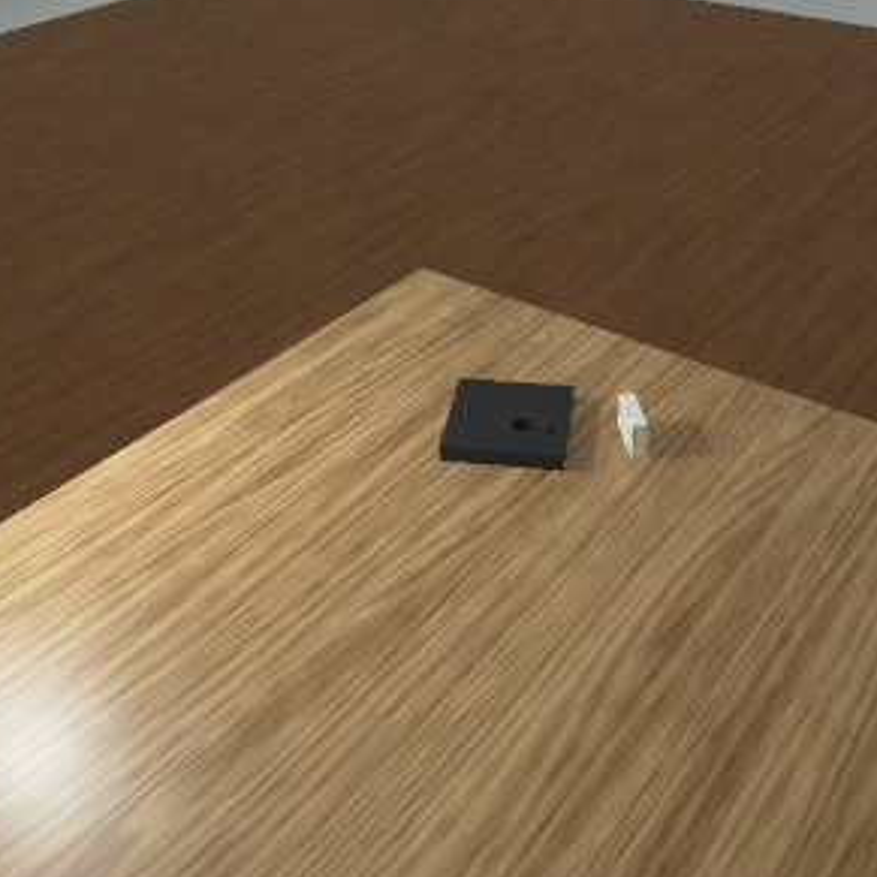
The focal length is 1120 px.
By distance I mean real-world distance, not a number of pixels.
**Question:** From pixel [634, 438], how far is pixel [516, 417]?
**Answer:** 11.7 centimetres

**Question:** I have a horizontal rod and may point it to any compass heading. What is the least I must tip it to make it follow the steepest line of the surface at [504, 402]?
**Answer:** 0 deg

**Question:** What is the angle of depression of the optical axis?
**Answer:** 36 deg

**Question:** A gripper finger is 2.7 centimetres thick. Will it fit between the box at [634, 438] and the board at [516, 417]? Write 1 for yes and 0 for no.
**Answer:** 1

